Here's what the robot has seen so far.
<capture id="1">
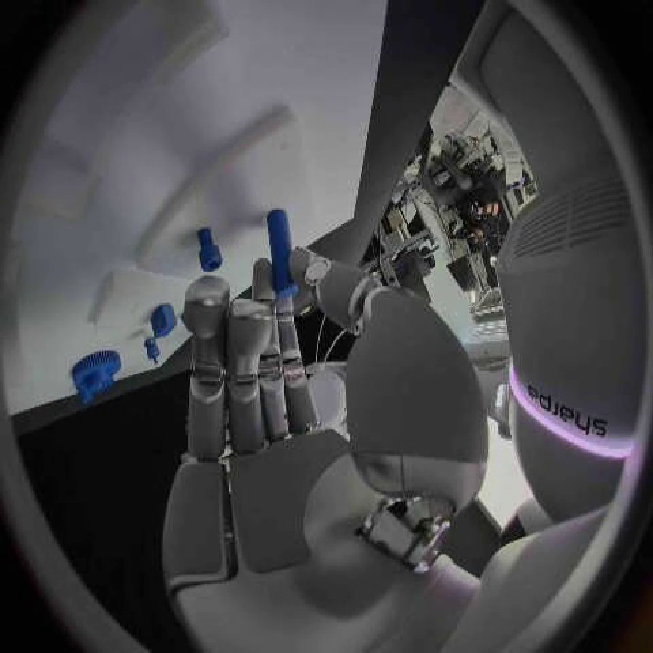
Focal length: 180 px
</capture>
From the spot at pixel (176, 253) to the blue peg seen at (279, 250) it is seven centimetres.
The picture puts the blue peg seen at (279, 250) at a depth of eleven centimetres.
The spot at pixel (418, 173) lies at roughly one hundred fifty-four centimetres from the camera.
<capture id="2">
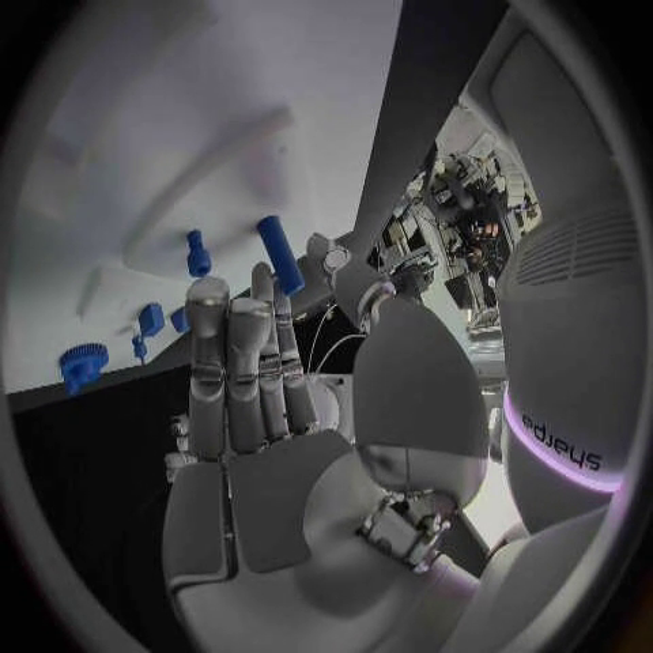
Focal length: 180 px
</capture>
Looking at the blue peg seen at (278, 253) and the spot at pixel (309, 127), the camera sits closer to the spot at pixel (309, 127).
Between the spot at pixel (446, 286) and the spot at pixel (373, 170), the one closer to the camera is the spot at pixel (373, 170).
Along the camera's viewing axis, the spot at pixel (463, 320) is two hundred fifty-four centimetres out.
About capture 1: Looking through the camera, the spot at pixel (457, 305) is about two hundred fifty centimetres away.
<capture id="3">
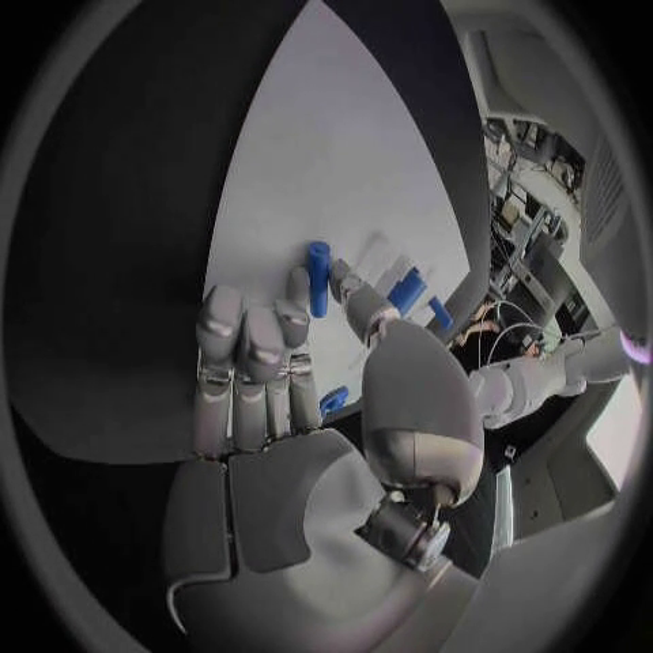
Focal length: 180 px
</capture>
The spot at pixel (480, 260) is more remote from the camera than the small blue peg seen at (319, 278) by sixteen centimetres.
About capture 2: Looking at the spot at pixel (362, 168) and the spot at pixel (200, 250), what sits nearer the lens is the spot at pixel (200, 250).
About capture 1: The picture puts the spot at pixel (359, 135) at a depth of ten centimetres.
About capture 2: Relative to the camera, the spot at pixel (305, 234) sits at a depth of seventeen centimetres.
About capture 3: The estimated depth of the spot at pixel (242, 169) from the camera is seven centimetres.
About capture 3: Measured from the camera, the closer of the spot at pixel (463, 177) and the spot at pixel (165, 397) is the spot at pixel (463, 177).
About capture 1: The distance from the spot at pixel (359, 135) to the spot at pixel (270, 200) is seven centimetres.
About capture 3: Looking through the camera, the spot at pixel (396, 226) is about fourteen centimetres away.
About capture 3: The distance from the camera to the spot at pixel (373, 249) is fourteen centimetres.
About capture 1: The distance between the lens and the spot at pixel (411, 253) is one hundred twenty-four centimetres.
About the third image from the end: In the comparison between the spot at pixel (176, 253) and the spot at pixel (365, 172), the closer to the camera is the spot at pixel (176, 253).
